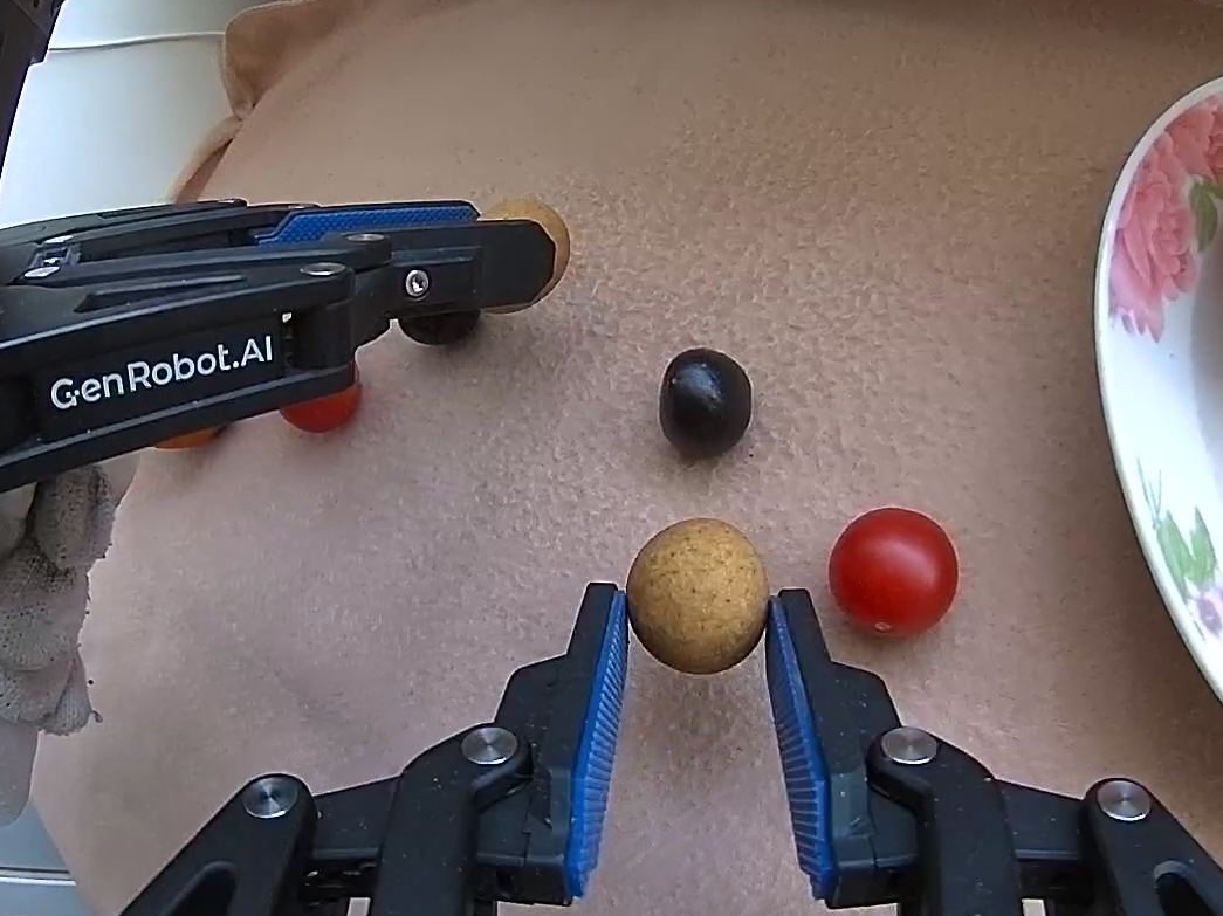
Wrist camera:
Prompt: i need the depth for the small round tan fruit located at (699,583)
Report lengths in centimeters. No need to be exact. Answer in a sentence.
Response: Along the camera's viewing axis, the small round tan fruit located at (699,583) is 11 cm out.

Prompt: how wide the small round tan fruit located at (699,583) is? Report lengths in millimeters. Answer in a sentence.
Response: A gripper closing on the small round tan fruit located at (699,583) needs an opening of about 24 mm.

